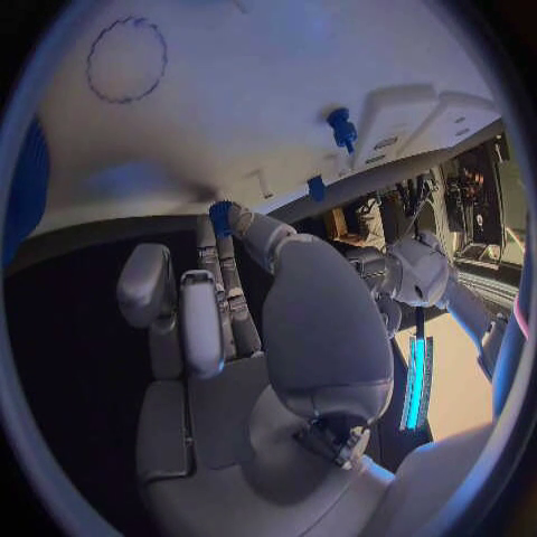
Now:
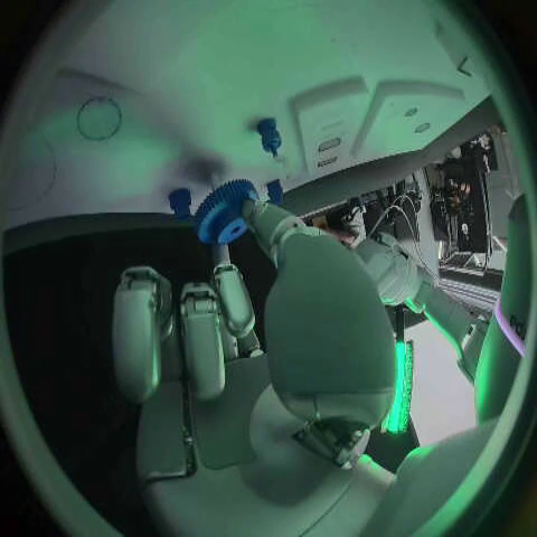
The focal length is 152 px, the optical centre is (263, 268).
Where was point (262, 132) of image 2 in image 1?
[335, 125]
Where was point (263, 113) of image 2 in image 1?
[341, 104]
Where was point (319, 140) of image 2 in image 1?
[380, 138]
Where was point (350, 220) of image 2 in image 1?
[366, 213]
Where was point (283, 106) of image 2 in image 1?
[361, 100]
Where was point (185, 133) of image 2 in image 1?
[252, 114]
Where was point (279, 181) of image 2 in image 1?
[321, 177]
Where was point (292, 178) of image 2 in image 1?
[335, 173]
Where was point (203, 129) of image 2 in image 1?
[274, 112]
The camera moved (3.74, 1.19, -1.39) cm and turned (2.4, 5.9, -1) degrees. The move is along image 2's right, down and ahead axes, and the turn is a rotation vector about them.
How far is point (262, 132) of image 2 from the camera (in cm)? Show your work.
Same point in image 1: (335, 125)
Lens distortion: too large to triangulate
Depth by eye: about 9.0 cm
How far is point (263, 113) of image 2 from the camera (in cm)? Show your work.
Same point in image 1: (341, 104)
Lens distortion: too large to triangulate
Depth by eye: about 7.8 cm
